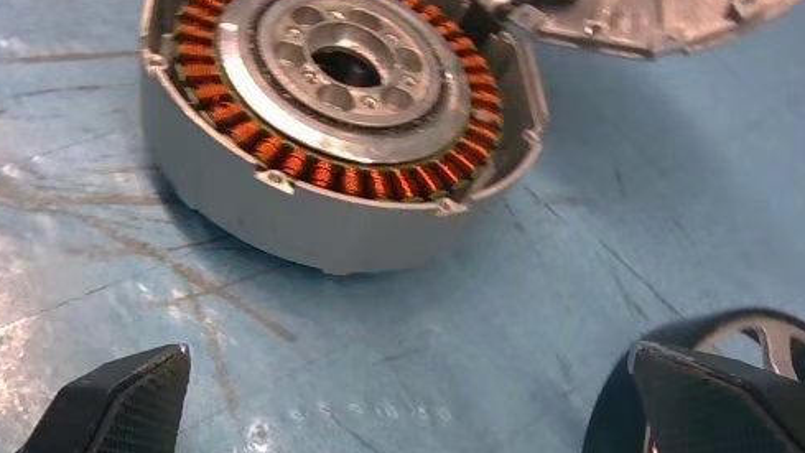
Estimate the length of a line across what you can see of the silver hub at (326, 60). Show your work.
Physical span ≈ 5.9 cm
Edge pixels: (225, 10), (461, 128)
Span in the image = √((461 − 225)² + (128 − 10)²) = 264 px
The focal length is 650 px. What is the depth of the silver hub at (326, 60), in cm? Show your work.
Depth = focal length × physical span / span in the image = 650 × 5.9 / 264 = 14.5 cm
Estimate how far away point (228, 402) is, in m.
0.130
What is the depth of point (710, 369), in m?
0.083
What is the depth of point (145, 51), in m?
0.129
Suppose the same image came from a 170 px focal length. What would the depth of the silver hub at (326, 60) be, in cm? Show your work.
Depth = focal length × physical span / span in the image = 170 × 5.9 / 264 = 3.8 cm
